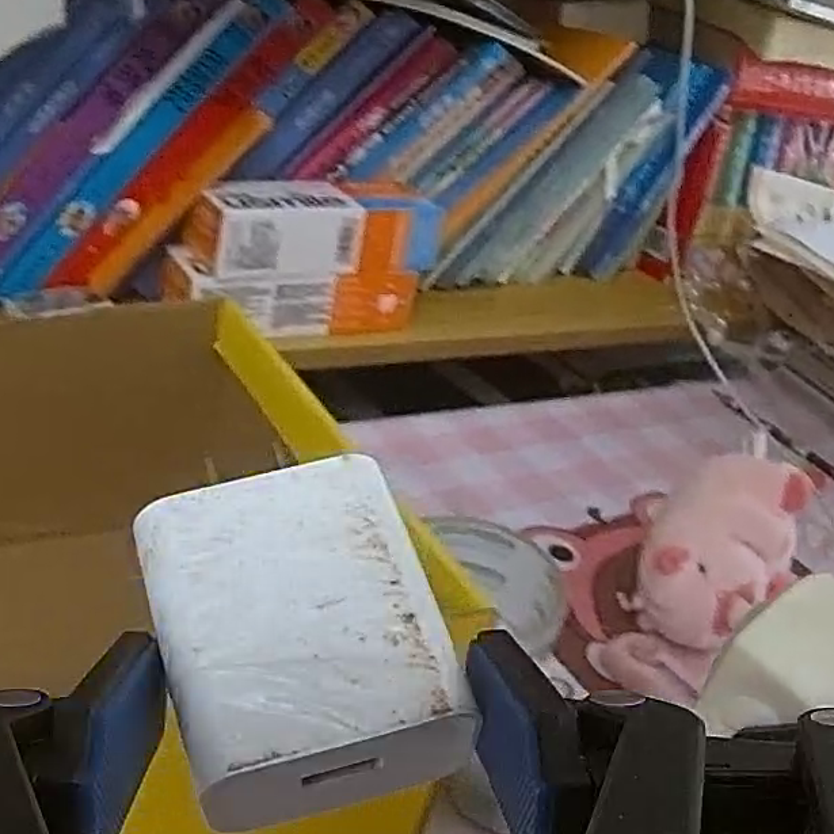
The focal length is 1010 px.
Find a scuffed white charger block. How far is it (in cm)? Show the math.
Pixel: (308, 638)
Endpoints: (261, 475), (349, 806)
Apparent size = sqrt((349 - 261)^2 + (806 - 475)^2) = 342 px
Real size ≈ 5.2 cm
Depth = focal length * real size / apparent size = 1010 * 5.2 / 342 = 15.4 cm
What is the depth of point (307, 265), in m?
0.57
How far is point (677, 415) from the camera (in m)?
0.68
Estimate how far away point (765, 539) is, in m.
0.45
